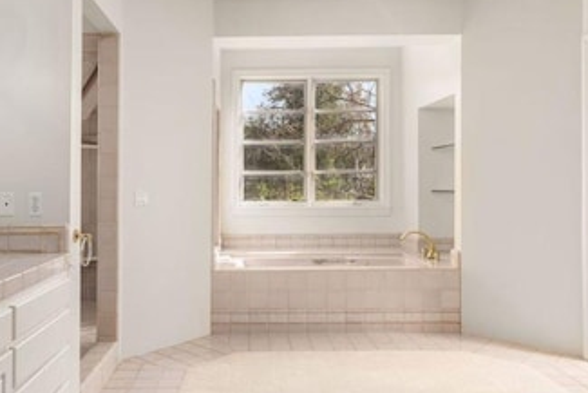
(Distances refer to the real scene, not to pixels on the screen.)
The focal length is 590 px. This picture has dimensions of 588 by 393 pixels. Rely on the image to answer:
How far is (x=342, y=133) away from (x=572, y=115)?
7.76 ft

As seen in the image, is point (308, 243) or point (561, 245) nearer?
point (561, 245)

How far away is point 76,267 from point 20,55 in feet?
3.34

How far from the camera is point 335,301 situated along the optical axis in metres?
4.61

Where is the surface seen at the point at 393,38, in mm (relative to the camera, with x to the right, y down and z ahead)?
(756, -1224, 4669)

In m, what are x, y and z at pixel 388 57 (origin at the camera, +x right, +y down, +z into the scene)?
(0.91, -1.39, 5.96)

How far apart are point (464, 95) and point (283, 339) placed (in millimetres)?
2278

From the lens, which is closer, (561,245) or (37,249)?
(37,249)

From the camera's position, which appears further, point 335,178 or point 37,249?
point 335,178

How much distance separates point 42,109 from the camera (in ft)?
8.40

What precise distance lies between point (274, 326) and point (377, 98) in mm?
2632

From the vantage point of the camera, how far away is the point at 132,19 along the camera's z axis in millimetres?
3827

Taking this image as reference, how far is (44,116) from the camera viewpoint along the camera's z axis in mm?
2563

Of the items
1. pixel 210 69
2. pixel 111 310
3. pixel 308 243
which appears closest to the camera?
pixel 111 310

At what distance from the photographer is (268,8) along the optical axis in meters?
4.46

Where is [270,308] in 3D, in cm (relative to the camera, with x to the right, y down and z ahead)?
(-19, 86, 455)

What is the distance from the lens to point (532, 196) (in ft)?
13.8

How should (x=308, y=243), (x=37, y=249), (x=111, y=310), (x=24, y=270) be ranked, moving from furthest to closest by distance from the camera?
(x=308, y=243), (x=111, y=310), (x=37, y=249), (x=24, y=270)

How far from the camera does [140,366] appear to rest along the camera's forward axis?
360 cm

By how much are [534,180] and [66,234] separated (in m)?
3.13

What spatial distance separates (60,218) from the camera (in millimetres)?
2572

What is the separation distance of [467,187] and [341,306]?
131cm

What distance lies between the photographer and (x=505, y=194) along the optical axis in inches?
172
